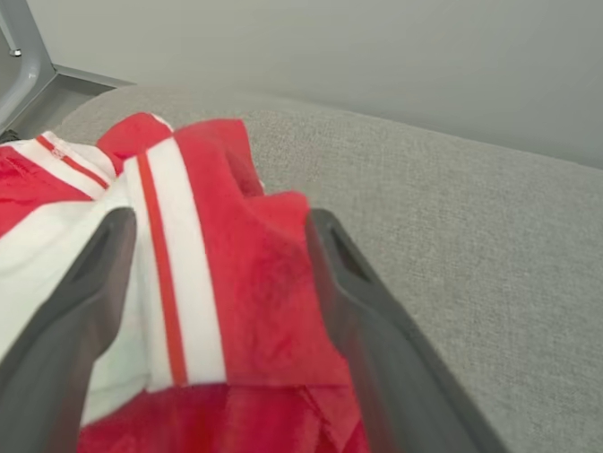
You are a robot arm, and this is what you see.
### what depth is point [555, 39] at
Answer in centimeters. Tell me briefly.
From where the picture was taken, point [555, 39] is about 47.5 cm away.

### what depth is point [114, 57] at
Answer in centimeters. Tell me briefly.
From where the picture was taken, point [114, 57] is about 66.4 cm away.

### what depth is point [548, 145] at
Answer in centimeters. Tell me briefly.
From where the picture was taken, point [548, 145] is about 58.6 cm away.

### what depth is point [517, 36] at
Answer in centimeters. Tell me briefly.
From where the picture was taken, point [517, 36] is about 48.0 cm away.

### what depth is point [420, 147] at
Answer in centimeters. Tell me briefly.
From where the picture was taken, point [420, 147] is about 29.9 cm away.

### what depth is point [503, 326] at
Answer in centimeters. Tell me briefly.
From where the picture was taken, point [503, 326] is about 22.1 cm away.

